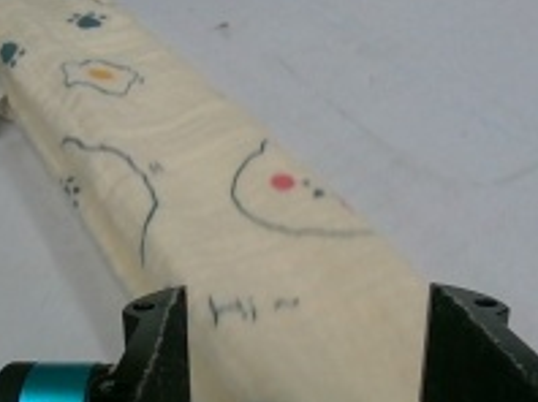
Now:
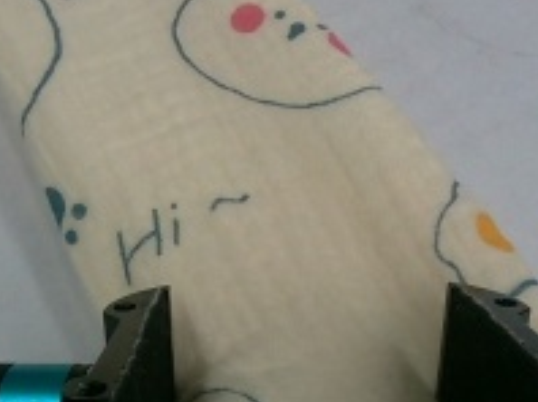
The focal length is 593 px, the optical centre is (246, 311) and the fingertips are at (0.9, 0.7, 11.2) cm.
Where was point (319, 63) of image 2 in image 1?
[337, 212]
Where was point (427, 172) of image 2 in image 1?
[413, 290]
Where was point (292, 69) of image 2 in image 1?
[318, 214]
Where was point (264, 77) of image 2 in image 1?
[299, 217]
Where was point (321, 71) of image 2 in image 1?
[339, 217]
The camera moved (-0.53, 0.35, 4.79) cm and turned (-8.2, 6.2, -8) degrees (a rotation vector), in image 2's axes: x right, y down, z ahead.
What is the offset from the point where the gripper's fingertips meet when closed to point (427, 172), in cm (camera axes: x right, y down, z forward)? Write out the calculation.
Same point in image 1: (413, 290)
Lens distortion: small
With the camera's turn undone = (413, 290) rotated by (8.2, -6.2, 8) degrees = (354, 225)
Parallax in x = 354 − 427 = -73 px
Pixels from centre = 354 − 246 = 108 px
Depth = (focal length × move right − pixels from centre × move ahead) ÷ parallax = (593 × (-0.53) − 108 × 4.79) ÷ (-73) = (-314.29 − 517.32) ÷ (-73) = -831.61 ÷ (-73) = 11.4 cm
Right of the camera = (x − centre x) × depth ÷ focal length = (427 − 246) × 11.4 ÷ 593 = 3.5 cm
Down from the camera = (y − centre y) × depth ÷ focal length = (172 − 311) × 11.4 ÷ 593 = -2.7 cm
Offset = (right, down, depth) − fingertips = (3.5, -2.7, 11.4) − (0.9, 0.7, 11.2) = (2.6, -3.4, 0.2) cm
Between the fingers? no
